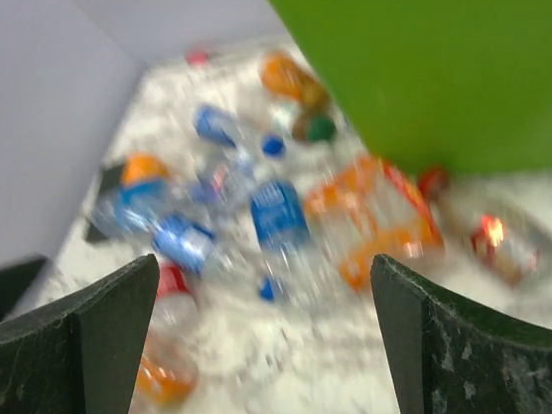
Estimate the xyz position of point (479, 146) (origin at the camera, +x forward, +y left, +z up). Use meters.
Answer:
(0.375, -0.197, 0.059)

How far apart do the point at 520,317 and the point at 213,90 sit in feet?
1.986

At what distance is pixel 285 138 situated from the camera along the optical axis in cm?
55.1

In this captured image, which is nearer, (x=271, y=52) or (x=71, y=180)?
(x=271, y=52)

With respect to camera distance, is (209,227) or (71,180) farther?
(71,180)

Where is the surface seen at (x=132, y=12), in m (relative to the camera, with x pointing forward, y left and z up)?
(0.772, 0.284, 0.386)

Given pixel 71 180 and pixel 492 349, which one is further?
pixel 71 180

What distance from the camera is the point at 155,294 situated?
14.6 cm

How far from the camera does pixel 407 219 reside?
381 millimetres

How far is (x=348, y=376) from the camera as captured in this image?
40.0 centimetres

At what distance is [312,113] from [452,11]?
0.292 m

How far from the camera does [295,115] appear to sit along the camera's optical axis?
528 millimetres

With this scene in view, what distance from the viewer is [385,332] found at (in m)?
0.129

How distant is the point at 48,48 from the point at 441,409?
898 millimetres

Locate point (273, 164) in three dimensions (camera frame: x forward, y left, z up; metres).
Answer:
(0.580, 0.004, 0.063)

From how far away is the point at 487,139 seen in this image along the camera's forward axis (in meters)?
0.362

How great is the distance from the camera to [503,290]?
36.6 centimetres

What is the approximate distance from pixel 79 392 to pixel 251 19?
0.715 meters

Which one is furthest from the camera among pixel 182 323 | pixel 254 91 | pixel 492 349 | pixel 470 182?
pixel 254 91

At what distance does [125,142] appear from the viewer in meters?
0.809

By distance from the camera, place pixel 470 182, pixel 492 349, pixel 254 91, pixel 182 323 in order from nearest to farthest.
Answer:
pixel 492 349
pixel 470 182
pixel 182 323
pixel 254 91

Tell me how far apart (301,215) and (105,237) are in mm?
405

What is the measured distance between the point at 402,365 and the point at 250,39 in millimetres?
735
